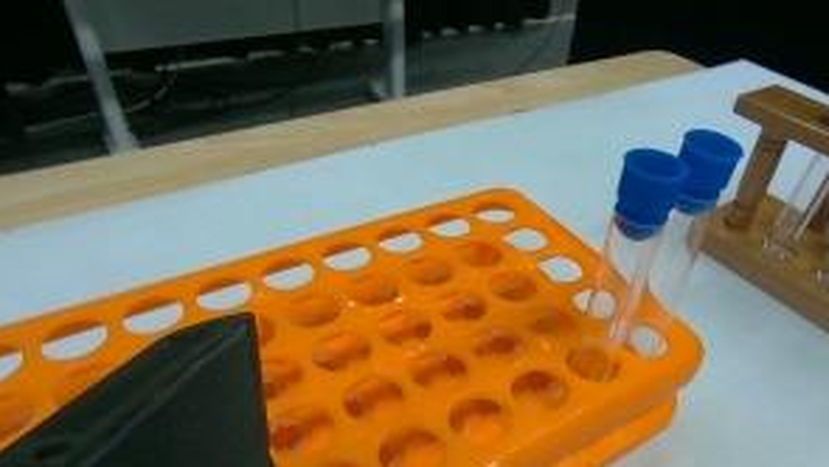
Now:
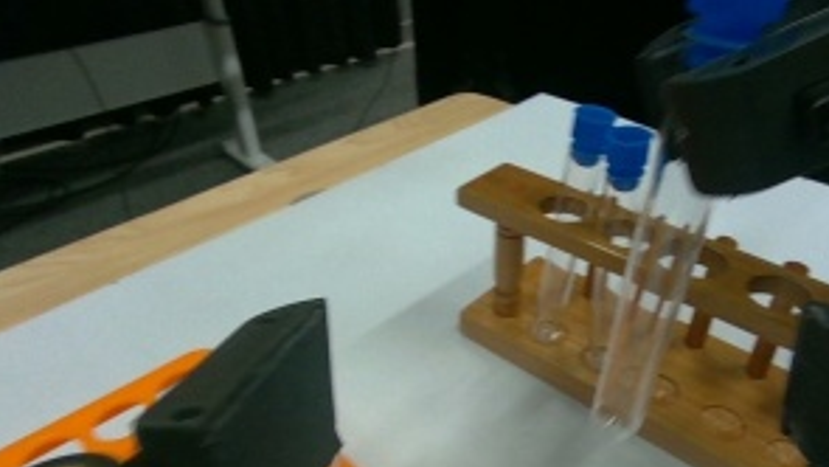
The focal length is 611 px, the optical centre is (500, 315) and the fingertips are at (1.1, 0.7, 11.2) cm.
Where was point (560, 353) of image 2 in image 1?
[790, 268]
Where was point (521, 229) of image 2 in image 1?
[794, 139]
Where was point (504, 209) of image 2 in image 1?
[784, 118]
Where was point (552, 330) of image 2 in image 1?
[781, 250]
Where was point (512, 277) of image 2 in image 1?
[758, 191]
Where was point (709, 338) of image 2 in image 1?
out of view
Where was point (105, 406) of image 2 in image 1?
[432, 213]
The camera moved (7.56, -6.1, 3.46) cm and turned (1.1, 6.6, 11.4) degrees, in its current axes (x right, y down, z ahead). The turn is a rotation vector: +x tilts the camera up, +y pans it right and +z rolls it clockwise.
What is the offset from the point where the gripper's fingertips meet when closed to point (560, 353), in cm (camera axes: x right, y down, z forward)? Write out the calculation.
Match in image 1: (790, 268)
Lens distortion: small
With the camera's turn undone = (790, 268) rotated by (-1.1, -6.6, -11.4) degrees = (695, 235)
Shift in x = 695 - 560 = 135 px
Pixels from centre = 695 - 500 = 195 px
Depth = (focal length * move right - pixels from centre * move ahead) / shift = (611 * 7.56 - 195 * 3.46) / 135 = (4619.16 - 674.7) / 135 = 3944.46 / 135 = 29.2 cm
Right of the camera = (x - centre x) * depth / focal length = (560 - 500) * 29.2 / 611 = 2.9 cm
Down from the camera = (y - centre y) * depth / focal length = (353 - 315) * 29.2 / 611 = 1.8 cm
Offset = (right, down, depth) - fingertips = (2.9, 1.8, 29.2) - (1.1, 0.7, 11.2) = (1.8, 1.1, 18.0) cm
Between the fingers? no
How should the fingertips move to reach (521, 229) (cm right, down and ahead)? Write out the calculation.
Match in image 1: (794, 139)
Lens distortion: small
With the camera's turn undone = (794, 139) rotated by (-1.1, -6.6, -11.4) degrees = (674, 114)
Shift in x = 674 - 521 = 153 px
Pixels from centre = 674 - 500 = 174 px
Depth = (focal length * move right - pixels from centre * move ahead) / shift = (611 * 7.56 - 174 * 3.46) / 153 = (4619.16 - 602.04) / 153 = 4017.12 / 153 = 26.3 cm
Right of the camera = (x - centre x) * depth / focal length = (521 - 500) * 26.3 / 611 = 0.9 cm
Down from the camera = (y - centre y) * depth / focal length = (229 - 315) * 26.3 / 611 = -3.7 cm
Offset = (right, down, depth) - fingertips = (0.9, -3.7, 26.3) - (1.1, 0.7, 11.2) = (-0.2, -4.4, 15.1) cm
Between the fingers? no
